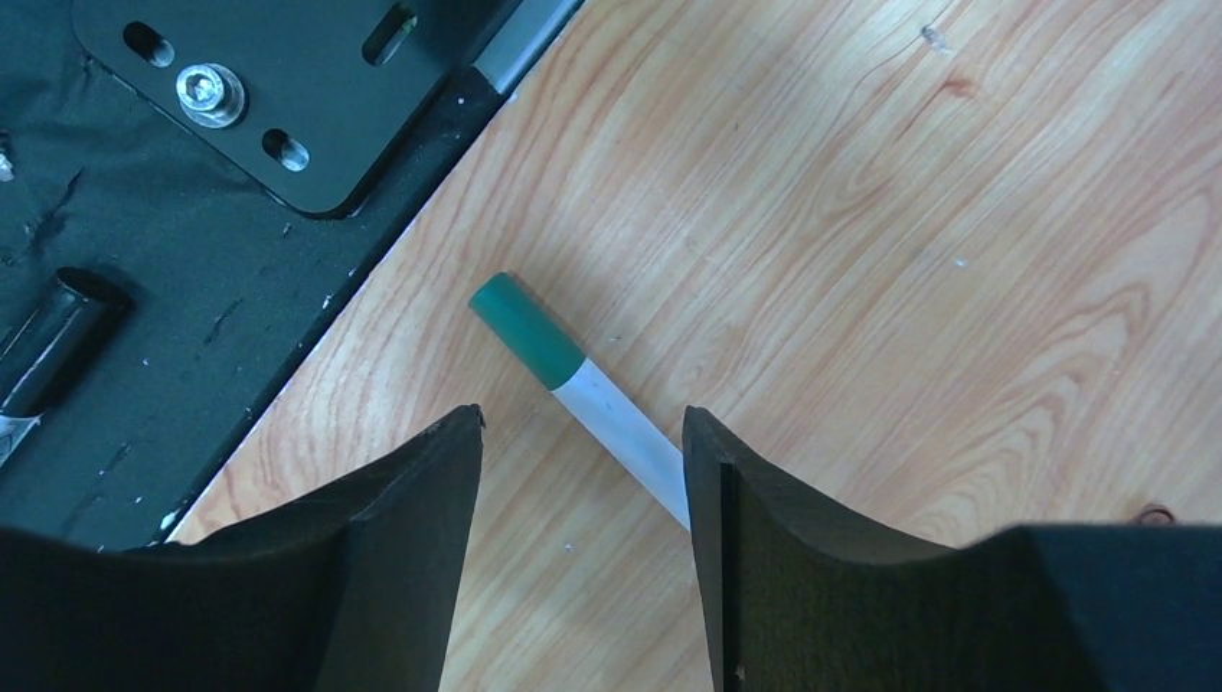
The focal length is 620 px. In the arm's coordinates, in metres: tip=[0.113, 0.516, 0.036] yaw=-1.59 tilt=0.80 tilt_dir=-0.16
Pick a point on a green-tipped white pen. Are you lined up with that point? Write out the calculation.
Green-tipped white pen: pixel (532, 335)
Spot straight below the gripper: (577, 417)
Offset right in the picture ≈ -0.011 m
Offset up in the picture ≈ 0.021 m
Picture right, in the arm's axes = (cos(yaw), sin(yaw)) = (cos(-1.59), sin(-1.59)) = (-0.019, -1.000)
Picture up, in the arm's axes = (-sin(yaw), cos(yaw)) = (1.000, -0.019)
Move = offset right × picture right + offset up × picture up = -0.011 × (-0.019, -1.000) + 0.021 × (1.000, -0.019) = (0.021, 0.011) m
New position = tip + move = (0.113, 0.516) + (0.021, 0.011) = (0.134, 0.527) m
Distance to move = √(0.021² + 0.011²) = 0.024 m
Lined up (within 0.02 m)? 0.024 ≥ 0.02, so no
